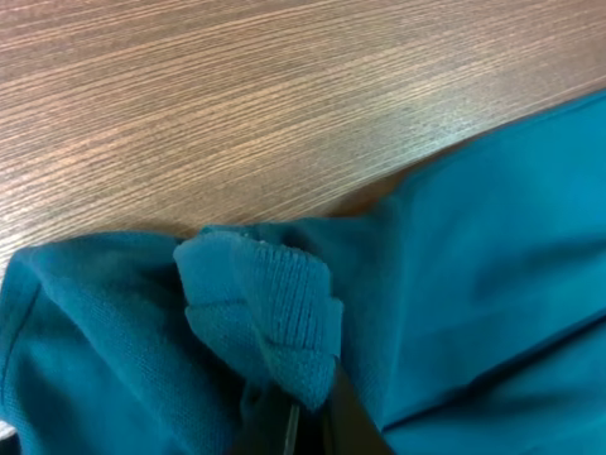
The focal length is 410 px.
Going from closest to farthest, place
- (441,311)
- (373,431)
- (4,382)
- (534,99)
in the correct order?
1. (373,431)
2. (4,382)
3. (441,311)
4. (534,99)

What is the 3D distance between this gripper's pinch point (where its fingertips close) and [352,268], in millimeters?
135

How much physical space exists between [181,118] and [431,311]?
197 millimetres

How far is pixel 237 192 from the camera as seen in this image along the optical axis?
23.9 centimetres

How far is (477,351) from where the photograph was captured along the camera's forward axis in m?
0.278

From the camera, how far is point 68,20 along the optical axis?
0.709 feet

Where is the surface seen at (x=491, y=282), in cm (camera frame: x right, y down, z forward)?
(13.4, 3.9, 28.5)

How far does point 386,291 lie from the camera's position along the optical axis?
226 millimetres

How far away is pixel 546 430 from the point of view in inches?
10.96

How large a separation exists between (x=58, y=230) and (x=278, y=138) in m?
0.128

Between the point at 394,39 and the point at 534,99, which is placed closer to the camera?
the point at 394,39

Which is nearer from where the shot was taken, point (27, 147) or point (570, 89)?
point (27, 147)

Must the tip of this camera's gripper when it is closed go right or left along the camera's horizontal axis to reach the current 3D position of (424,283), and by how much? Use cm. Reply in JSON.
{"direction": "right", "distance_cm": 7.9}

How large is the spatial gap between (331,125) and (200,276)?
168 millimetres

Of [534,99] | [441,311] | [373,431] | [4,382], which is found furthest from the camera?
[534,99]

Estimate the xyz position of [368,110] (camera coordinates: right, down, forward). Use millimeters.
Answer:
(42, -76, 265)

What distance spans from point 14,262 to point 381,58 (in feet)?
0.790

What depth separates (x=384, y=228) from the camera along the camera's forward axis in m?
0.248

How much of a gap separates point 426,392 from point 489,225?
123mm

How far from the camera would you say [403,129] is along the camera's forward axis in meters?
0.272

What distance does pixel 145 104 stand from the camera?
226 mm

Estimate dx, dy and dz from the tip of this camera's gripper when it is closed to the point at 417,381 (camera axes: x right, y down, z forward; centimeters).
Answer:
(7.3, 6.6, 16.8)

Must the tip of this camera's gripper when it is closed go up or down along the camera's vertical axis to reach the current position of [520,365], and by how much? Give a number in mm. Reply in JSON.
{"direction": "down", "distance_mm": 66}

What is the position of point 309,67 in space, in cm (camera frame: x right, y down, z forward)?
(0.4, -9.9, 25.4)

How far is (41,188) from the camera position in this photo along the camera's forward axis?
0.688ft

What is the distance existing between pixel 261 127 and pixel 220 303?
15.3 cm

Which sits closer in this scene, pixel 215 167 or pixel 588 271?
pixel 215 167
